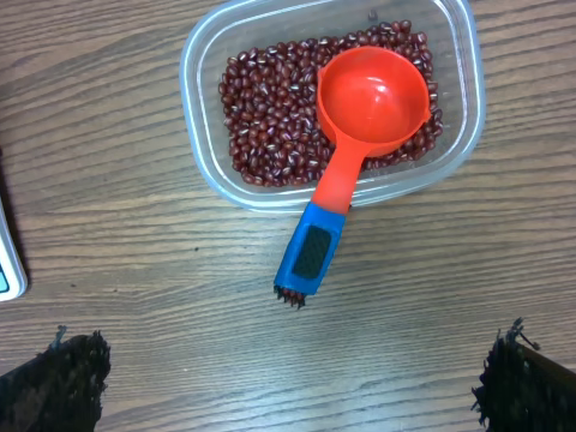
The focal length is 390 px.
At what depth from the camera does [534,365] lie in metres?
0.08

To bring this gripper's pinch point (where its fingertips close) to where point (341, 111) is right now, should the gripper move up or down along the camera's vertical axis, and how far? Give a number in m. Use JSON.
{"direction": "up", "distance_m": 0.097}

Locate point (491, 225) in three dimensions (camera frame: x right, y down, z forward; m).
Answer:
(0.148, 0.007, 0.277)

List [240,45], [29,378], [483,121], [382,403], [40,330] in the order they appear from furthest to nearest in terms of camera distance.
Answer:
[40,330]
[382,403]
[240,45]
[483,121]
[29,378]

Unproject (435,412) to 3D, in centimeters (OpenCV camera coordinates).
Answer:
(11.4, 15.3, 29.8)

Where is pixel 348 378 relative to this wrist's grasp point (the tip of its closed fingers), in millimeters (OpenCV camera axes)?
(45, 93, 208)

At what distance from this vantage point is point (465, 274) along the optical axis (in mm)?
283

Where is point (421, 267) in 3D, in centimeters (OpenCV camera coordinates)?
(9.9, 3.8, 28.6)

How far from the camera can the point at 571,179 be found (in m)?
0.27

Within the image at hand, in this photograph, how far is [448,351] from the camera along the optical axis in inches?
11.47

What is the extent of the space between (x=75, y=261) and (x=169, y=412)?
0.479ft

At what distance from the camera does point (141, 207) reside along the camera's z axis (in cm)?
30.5

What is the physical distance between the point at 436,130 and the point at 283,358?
203 mm

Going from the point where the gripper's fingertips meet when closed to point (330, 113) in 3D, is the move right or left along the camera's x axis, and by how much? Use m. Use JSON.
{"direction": "right", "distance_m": 0.022}

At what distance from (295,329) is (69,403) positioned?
23.2 cm

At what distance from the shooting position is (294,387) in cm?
30.9

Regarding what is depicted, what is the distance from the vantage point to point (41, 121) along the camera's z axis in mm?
307

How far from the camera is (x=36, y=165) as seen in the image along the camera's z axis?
31.1 centimetres

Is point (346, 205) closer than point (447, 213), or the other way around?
point (346, 205)

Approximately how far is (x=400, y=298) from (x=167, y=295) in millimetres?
181

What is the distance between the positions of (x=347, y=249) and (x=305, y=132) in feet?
0.31

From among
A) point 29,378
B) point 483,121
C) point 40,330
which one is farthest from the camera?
point 40,330

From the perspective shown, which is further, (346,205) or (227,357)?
(227,357)

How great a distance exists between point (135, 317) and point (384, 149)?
236 millimetres

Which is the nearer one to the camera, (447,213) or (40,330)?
(447,213)

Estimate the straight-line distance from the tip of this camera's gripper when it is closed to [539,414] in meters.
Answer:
0.05

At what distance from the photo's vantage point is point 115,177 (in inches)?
12.00
